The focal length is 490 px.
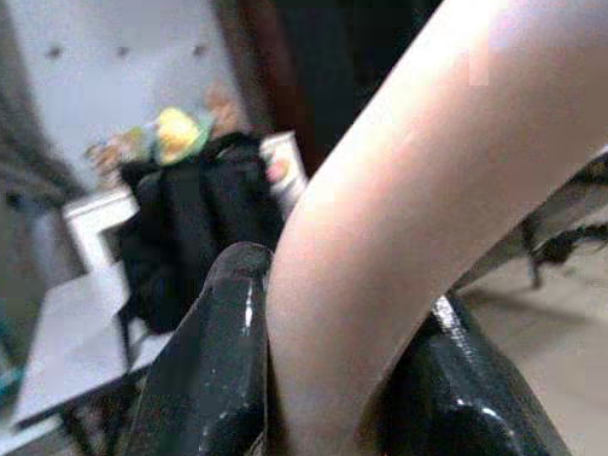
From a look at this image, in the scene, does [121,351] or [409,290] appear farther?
[121,351]

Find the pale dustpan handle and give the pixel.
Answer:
(421,174)

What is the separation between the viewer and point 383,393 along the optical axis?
0.217 feet

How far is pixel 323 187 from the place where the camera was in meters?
0.061

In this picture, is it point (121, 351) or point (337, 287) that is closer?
point (337, 287)

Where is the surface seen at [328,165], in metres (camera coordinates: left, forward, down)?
(-0.003, 0.063, -0.008)

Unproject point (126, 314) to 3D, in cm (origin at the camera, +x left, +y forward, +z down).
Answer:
(23.0, 62.4, 11.1)

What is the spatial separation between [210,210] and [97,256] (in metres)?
0.610

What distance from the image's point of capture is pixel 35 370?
0.708 m

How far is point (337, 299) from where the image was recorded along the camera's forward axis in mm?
60

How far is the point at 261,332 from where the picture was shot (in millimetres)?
63

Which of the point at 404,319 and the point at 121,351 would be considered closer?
the point at 404,319

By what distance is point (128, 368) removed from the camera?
0.625m

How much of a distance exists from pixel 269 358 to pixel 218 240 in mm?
499

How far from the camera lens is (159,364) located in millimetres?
61

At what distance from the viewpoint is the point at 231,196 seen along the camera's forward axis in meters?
0.551
